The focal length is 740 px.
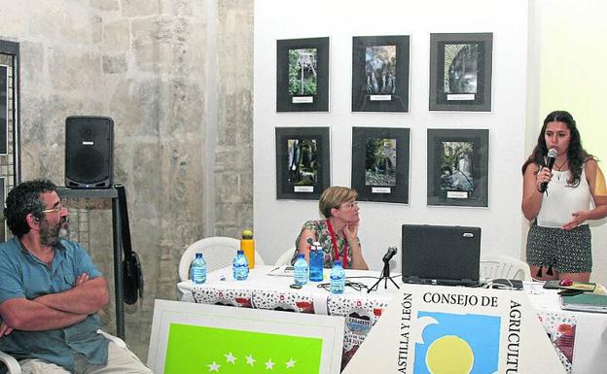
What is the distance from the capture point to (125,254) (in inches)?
177

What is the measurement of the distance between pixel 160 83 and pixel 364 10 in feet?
4.92

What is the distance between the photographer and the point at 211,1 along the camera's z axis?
17.3 feet

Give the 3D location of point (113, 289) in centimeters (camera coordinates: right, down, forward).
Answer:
(-136, 74, 530)

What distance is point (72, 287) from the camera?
3.56m

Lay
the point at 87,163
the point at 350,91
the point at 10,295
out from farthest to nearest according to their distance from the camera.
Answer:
the point at 350,91 > the point at 87,163 > the point at 10,295

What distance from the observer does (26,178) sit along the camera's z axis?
14.9 ft

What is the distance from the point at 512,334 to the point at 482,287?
313 millimetres

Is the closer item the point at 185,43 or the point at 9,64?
the point at 9,64

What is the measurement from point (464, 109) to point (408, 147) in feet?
1.43

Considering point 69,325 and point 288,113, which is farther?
point 288,113

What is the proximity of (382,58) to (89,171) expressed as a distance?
2.01 m

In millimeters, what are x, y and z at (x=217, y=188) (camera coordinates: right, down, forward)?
(-635, 14, 5441)

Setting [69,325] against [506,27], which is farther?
[506,27]

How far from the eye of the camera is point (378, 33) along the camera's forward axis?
4883 mm

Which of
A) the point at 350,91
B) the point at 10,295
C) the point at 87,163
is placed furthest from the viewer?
the point at 350,91

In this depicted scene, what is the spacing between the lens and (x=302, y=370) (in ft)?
11.5

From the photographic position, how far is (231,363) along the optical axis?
362 cm

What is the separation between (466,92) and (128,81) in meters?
2.35

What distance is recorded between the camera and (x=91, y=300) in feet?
11.5

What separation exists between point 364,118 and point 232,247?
1230 millimetres

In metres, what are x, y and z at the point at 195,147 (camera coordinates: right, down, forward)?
(-0.77, -0.28, 5.27)

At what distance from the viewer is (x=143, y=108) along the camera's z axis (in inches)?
206
